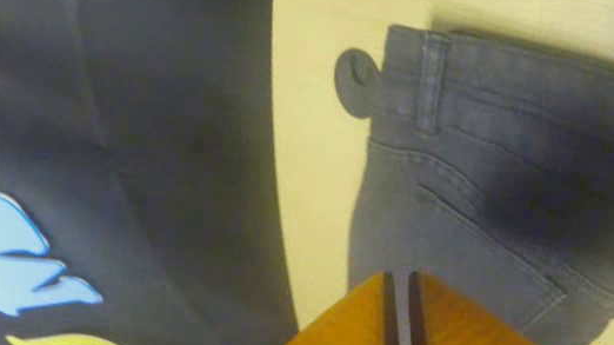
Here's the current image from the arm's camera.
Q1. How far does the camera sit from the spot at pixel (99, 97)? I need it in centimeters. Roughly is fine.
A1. Roughly 47 cm.

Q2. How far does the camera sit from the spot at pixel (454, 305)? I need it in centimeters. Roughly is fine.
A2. Roughly 11 cm.

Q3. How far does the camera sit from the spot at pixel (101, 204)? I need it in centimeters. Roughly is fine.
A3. Roughly 58 cm.

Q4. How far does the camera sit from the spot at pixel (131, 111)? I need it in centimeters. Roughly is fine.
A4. Roughly 51 cm.

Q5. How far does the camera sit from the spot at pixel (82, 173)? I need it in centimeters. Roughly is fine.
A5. Roughly 53 cm.

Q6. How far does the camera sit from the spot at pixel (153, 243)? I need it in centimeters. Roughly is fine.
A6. Roughly 68 cm.

